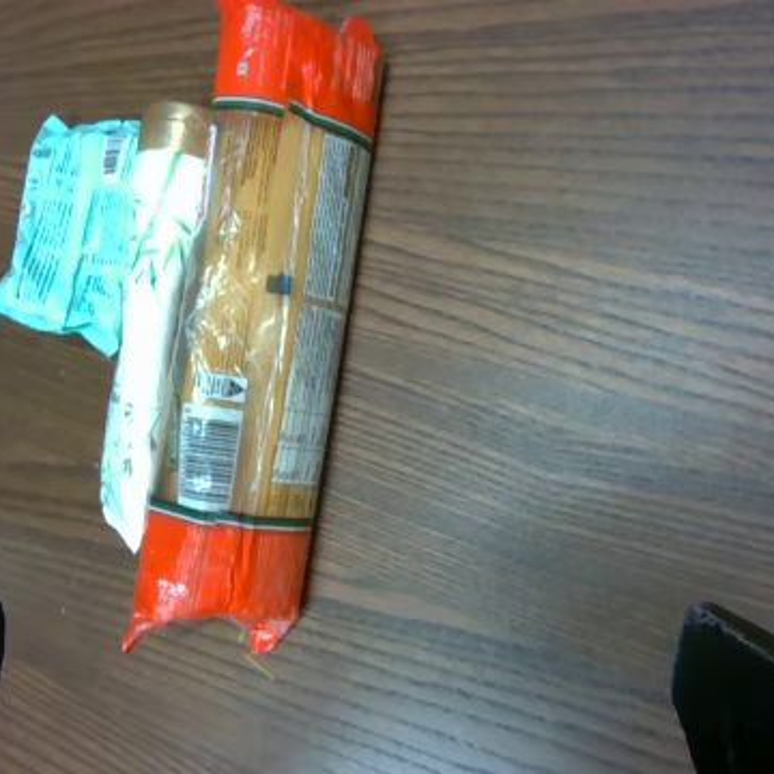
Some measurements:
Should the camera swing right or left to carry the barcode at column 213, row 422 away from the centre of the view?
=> Right
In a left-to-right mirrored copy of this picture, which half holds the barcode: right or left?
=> Right
